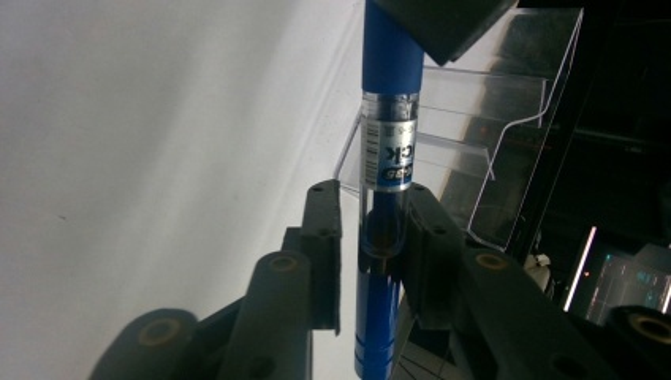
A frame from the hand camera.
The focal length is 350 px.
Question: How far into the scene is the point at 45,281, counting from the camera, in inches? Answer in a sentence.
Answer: The distance from the camera to the point at 45,281 is 4.1 in.

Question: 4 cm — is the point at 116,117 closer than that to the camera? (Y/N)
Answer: N

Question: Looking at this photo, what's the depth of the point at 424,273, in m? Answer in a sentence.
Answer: The point at 424,273 has a depth from the camera of 0.072 m.

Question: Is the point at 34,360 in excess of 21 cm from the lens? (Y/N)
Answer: N

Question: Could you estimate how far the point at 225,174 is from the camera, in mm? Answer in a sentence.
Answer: The camera sees the point at 225,174 at a depth of 149 mm.

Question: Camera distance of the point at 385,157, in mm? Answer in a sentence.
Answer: From the viewpoint of this photo, the point at 385,157 is 66 mm away.

